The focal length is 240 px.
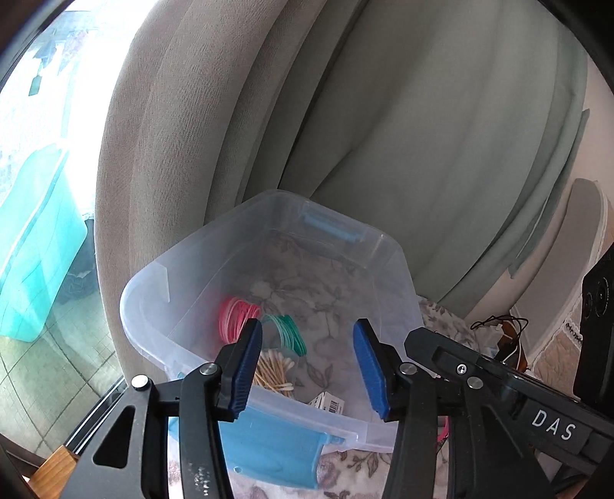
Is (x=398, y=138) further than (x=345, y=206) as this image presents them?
No

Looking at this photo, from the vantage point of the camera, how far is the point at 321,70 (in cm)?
26.1

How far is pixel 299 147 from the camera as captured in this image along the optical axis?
36.2 cm

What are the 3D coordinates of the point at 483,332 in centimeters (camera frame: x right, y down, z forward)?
(47.7, 18.6, 48.1)

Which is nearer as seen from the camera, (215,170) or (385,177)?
(215,170)

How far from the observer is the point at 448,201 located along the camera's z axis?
0.350 meters

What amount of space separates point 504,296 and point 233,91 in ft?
2.073

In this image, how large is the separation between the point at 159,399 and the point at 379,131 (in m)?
0.408

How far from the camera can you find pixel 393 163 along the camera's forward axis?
0.338 meters

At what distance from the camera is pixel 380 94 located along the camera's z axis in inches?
11.48

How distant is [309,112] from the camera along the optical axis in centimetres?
32.6

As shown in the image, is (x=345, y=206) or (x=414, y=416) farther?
(x=345, y=206)

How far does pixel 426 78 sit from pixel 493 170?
0.654 ft

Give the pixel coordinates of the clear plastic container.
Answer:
[388,269]

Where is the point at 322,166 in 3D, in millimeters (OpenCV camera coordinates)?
(29, -163, 375)

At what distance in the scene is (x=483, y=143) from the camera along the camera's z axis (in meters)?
0.275

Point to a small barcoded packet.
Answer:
(328, 403)

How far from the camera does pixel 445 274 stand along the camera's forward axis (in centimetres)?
42.4

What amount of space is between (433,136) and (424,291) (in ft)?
1.050
